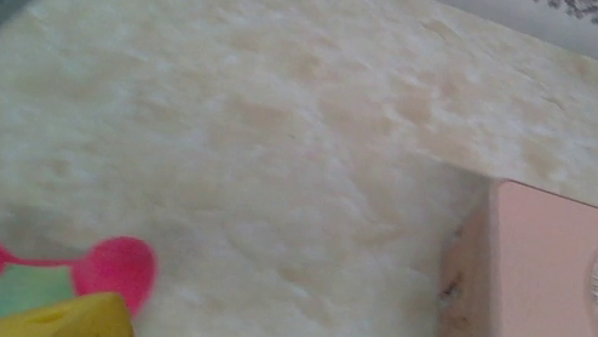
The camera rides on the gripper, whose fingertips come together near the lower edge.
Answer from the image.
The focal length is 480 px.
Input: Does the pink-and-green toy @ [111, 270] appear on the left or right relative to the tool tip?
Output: Left.
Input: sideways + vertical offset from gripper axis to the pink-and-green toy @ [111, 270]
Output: You'd move 126 mm left and 85 mm down.
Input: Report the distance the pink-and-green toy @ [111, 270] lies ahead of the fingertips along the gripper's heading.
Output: Around 113 mm to go.
